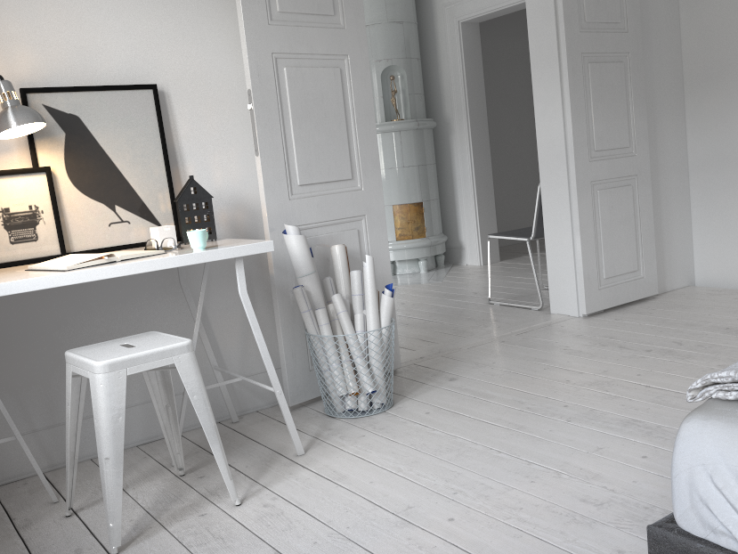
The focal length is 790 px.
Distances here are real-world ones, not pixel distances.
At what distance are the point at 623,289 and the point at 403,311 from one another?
144cm

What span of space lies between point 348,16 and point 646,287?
2.51m

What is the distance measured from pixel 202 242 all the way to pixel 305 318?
70 cm

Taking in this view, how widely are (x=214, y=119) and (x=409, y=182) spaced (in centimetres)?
370

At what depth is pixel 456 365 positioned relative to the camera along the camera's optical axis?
3.80 meters

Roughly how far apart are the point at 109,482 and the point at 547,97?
3.25 meters

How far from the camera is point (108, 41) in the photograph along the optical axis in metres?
3.00

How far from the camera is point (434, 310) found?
522 centimetres

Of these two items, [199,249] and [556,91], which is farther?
[556,91]

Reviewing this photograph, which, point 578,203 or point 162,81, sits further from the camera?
point 578,203

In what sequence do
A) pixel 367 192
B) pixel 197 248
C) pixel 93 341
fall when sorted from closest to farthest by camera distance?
pixel 197 248, pixel 93 341, pixel 367 192

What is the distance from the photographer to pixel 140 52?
307 cm

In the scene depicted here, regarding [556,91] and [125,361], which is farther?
[556,91]

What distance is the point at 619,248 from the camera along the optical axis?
181 inches

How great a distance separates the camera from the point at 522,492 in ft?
7.59

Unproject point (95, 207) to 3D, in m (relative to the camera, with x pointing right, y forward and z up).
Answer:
(-1.01, 2.94, 0.26)

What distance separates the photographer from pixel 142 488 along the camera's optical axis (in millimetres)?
2693

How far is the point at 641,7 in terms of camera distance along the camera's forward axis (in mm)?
4705

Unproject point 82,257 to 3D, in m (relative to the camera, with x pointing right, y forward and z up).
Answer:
(-0.90, 2.50, 0.06)

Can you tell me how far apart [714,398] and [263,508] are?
58.1 inches

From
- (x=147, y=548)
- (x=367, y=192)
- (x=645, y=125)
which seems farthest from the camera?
(x=645, y=125)

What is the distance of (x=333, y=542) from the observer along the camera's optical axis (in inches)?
84.5

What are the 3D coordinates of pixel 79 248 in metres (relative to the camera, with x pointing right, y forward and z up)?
(-1.06, 2.91, 0.11)
